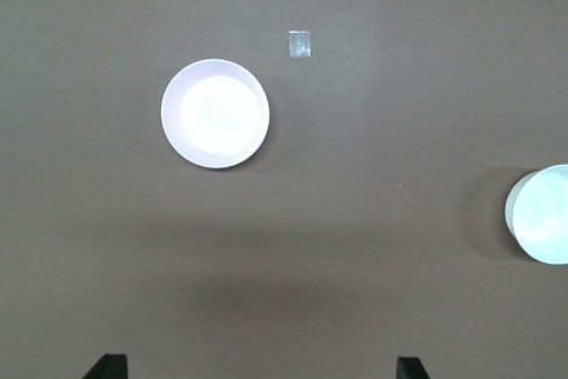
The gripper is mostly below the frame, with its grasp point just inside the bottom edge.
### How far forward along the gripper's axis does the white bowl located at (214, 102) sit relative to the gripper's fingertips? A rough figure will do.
About 0.39 m, forward only.

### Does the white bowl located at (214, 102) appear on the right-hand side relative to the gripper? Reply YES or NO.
NO

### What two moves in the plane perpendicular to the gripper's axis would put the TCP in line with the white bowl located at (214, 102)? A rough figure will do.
Move 0.08 m left and 0.14 m up.

